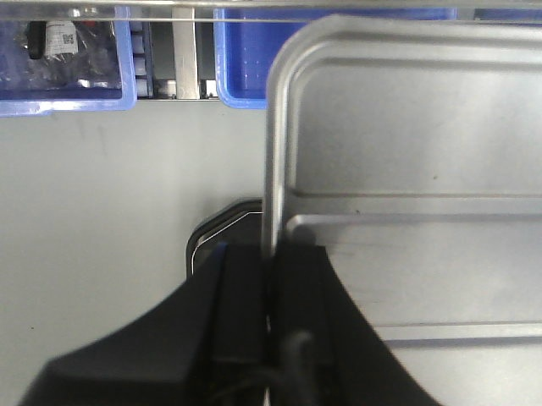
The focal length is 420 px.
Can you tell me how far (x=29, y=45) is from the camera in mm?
666

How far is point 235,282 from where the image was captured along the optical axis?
0.100 metres

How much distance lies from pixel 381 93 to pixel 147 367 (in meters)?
0.090

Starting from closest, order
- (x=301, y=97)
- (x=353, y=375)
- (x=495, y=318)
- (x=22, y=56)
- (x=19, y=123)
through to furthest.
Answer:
(x=353, y=375)
(x=301, y=97)
(x=495, y=318)
(x=22, y=56)
(x=19, y=123)

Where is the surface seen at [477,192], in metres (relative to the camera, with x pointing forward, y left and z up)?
(0.128, -0.066, -0.002)

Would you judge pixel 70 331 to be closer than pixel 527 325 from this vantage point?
No

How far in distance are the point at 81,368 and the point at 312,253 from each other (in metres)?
0.068

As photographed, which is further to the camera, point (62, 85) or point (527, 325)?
point (62, 85)

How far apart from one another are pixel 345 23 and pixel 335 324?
2.91 inches

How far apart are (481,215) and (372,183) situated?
3.8 cm

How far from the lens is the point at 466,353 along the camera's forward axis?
148 mm

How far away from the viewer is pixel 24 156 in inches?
37.15

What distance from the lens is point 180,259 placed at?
41.88 inches

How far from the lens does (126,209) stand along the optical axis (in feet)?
3.178

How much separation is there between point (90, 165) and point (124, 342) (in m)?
0.953

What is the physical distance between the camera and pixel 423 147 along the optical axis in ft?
0.395

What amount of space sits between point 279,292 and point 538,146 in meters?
0.093

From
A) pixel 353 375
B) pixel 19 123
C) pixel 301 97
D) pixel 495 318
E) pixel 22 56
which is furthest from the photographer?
pixel 19 123

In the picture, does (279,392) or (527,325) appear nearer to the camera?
(279,392)

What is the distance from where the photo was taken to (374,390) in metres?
0.065

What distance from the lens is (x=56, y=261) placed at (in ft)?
3.201

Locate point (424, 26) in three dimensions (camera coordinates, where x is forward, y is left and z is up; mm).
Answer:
(110, -43, 42)

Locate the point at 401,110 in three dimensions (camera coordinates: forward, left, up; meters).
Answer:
(0.116, -0.039, 0.021)
